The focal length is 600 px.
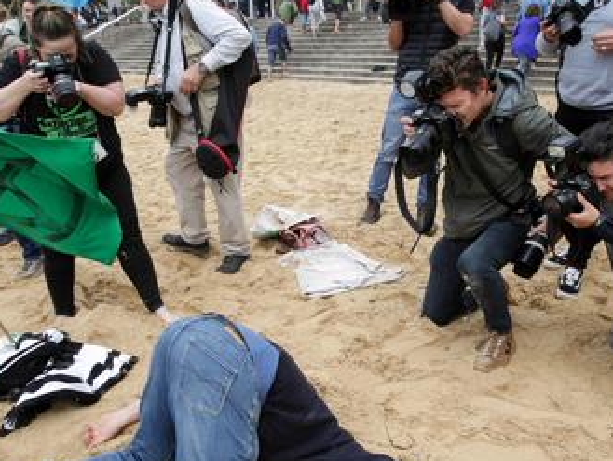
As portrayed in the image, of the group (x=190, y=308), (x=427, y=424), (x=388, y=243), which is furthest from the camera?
(x=388, y=243)

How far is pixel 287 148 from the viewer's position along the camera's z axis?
7555mm

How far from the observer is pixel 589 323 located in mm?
3338

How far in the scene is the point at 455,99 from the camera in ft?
9.35

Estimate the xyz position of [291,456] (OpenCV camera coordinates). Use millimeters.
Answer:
(-53, 750, 1940)

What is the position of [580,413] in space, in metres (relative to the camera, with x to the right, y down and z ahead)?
(1.13, 0.77, 2.61)

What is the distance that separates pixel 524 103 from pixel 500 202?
47 centimetres

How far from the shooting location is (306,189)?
19.2 ft

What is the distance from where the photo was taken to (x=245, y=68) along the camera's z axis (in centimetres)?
371

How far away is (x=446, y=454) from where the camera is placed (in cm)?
232

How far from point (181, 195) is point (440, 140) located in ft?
6.27

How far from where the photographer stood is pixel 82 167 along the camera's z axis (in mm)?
2836

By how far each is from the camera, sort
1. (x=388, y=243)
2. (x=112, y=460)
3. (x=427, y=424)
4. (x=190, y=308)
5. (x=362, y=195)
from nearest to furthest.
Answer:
1. (x=112, y=460)
2. (x=427, y=424)
3. (x=190, y=308)
4. (x=388, y=243)
5. (x=362, y=195)

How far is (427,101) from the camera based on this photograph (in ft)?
9.52

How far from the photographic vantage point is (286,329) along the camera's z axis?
11.0 feet

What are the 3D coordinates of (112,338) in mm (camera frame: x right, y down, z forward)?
(-1055, 587, 3104)

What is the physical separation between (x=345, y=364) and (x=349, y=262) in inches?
48.1

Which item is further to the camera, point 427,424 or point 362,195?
point 362,195

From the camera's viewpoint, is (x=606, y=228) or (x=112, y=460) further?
(x=606, y=228)

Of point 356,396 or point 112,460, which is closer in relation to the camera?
point 112,460

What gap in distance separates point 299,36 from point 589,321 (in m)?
16.8

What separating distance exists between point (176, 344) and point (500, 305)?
69.0 inches

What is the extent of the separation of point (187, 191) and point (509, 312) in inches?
85.5
